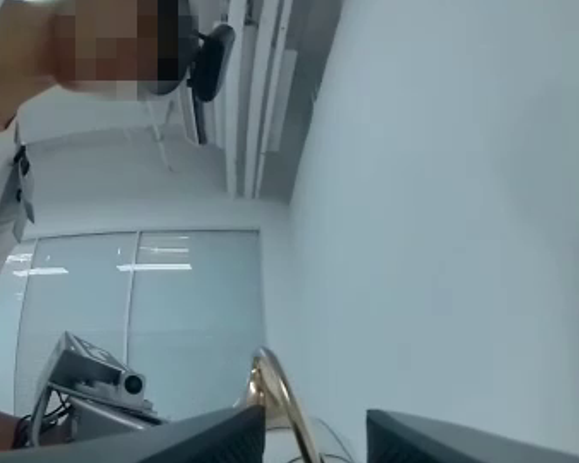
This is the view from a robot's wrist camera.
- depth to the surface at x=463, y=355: 0.423 meters
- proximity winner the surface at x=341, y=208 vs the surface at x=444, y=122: the surface at x=444, y=122
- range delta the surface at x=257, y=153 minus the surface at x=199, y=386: 0.466 meters
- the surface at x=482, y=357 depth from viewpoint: 0.375 meters
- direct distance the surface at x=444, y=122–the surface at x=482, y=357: 0.524 meters
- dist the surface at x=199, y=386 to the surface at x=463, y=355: 1.939 meters
